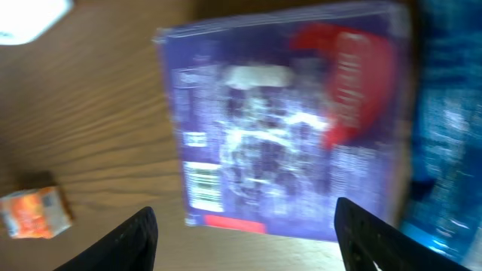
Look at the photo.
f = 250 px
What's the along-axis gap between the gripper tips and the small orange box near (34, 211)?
Approx. 130 mm.

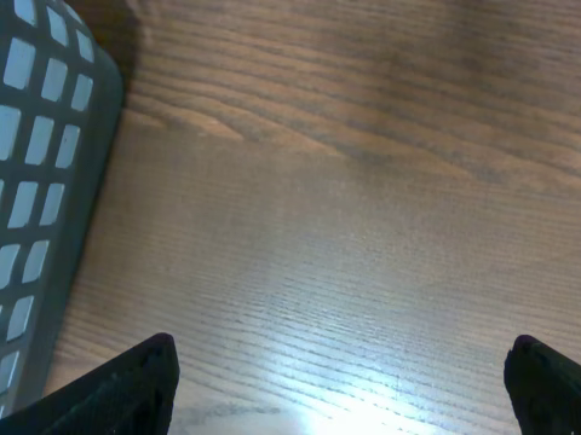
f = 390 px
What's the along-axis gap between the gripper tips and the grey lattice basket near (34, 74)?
Approx. 139 mm.

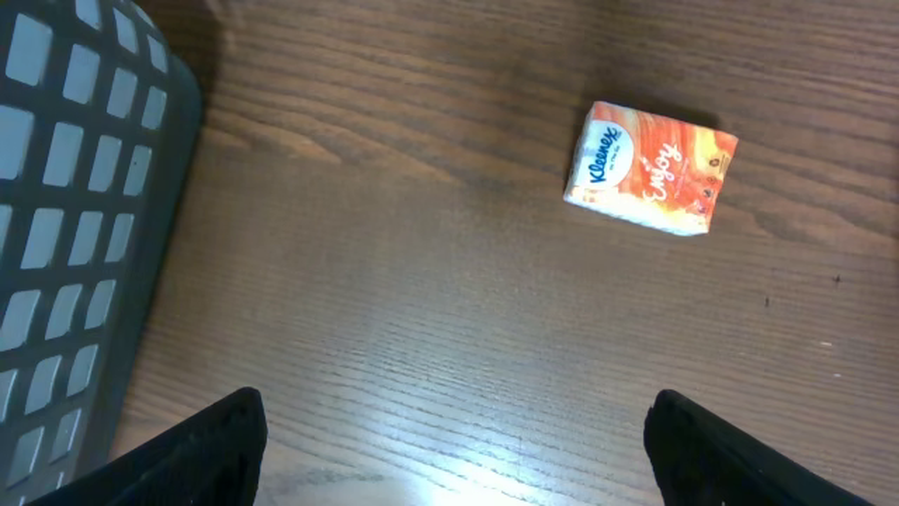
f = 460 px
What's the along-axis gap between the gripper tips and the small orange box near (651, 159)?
Approx. 157 mm.

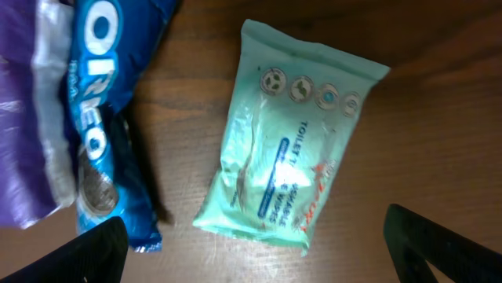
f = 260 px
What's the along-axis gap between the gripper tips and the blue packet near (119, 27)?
Approx. 75 mm.

